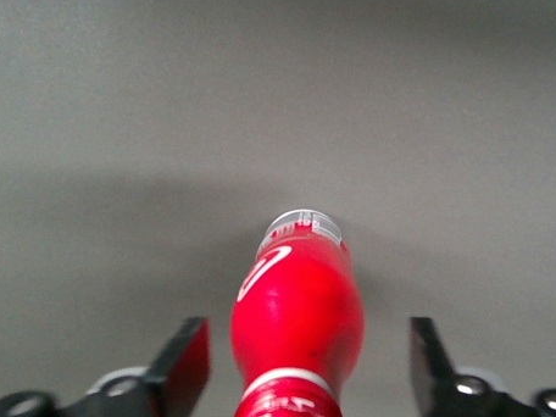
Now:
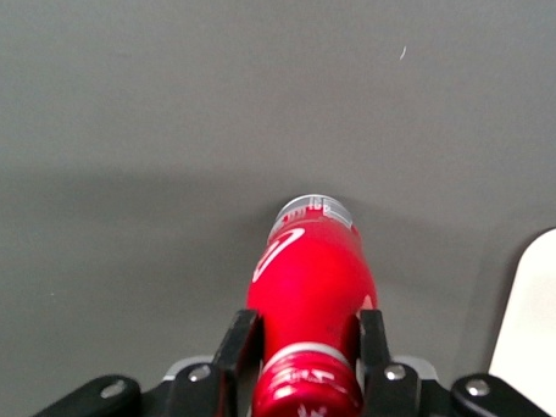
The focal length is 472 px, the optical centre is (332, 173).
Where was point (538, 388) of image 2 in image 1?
out of view
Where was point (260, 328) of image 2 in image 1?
on the gripper
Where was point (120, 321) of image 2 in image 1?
out of view
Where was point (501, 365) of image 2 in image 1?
out of view
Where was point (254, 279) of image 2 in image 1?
moved
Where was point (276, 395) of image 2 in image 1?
moved
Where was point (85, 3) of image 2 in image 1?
out of view
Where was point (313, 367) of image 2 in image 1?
moved
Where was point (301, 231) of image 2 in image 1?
moved
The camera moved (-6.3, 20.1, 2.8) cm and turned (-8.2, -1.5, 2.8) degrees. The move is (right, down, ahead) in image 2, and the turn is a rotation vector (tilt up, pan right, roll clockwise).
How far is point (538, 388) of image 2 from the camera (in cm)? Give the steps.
Same point in image 1: out of view, so can't triangulate
Estimated depth ≈ 34.2 cm
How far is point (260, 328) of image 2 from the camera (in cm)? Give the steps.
Same point in image 1: it moves with the camera, so can't triangulate
Estimated depth ≈ 14.8 cm
